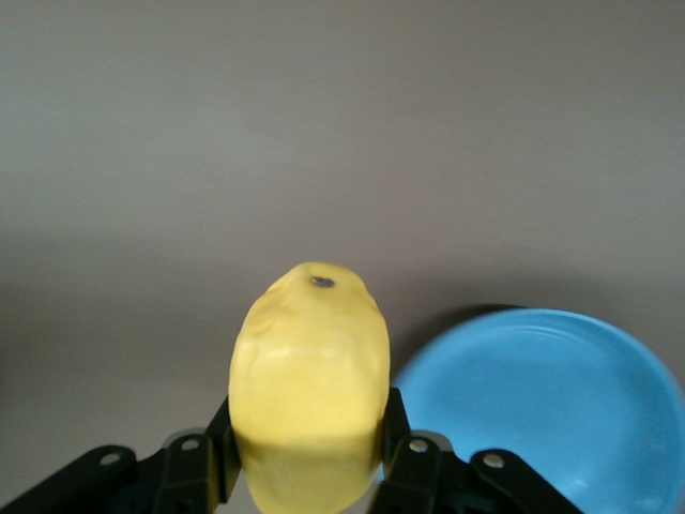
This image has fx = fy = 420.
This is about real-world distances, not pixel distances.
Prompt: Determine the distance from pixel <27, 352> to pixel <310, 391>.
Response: 0.314 metres.

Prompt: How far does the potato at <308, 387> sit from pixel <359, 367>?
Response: 0.015 metres.

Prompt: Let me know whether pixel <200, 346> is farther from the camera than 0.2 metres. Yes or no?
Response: Yes.

